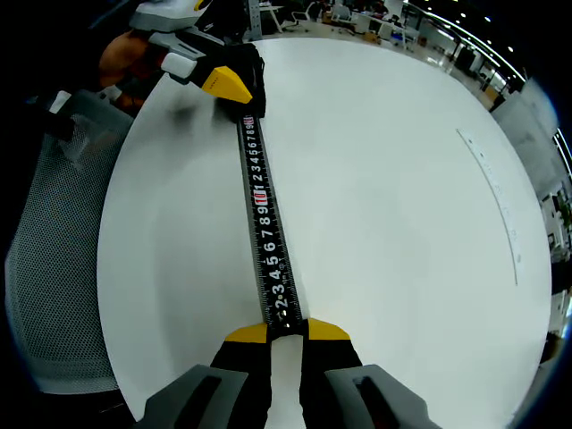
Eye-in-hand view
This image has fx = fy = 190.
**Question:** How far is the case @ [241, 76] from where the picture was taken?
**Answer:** 14.1 cm or so.

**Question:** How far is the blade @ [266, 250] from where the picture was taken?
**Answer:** 11.9 cm or so.

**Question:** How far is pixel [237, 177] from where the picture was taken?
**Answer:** 16.0 cm or so.

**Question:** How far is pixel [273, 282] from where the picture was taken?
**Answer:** 11.2 cm or so.

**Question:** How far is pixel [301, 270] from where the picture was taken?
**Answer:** 13.7 cm or so.

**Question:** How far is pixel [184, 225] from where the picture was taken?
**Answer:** 14.7 cm or so.

